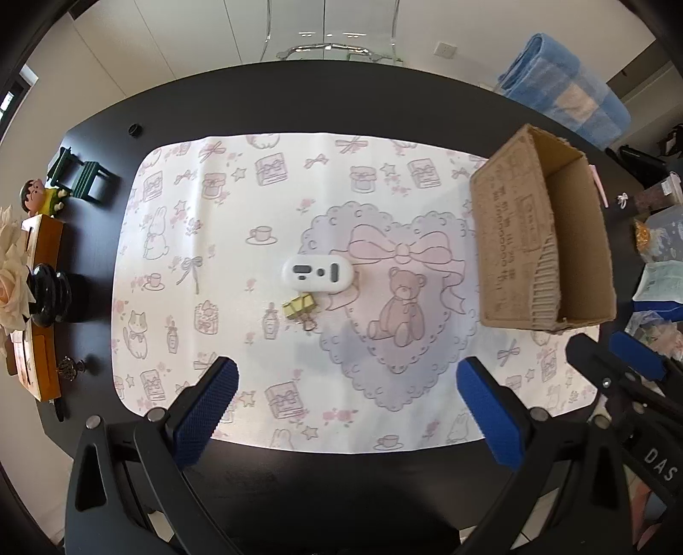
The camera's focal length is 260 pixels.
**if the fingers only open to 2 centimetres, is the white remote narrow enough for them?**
no

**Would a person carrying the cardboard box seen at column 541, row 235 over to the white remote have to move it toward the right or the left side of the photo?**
left

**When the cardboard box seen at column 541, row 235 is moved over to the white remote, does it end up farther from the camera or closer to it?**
farther

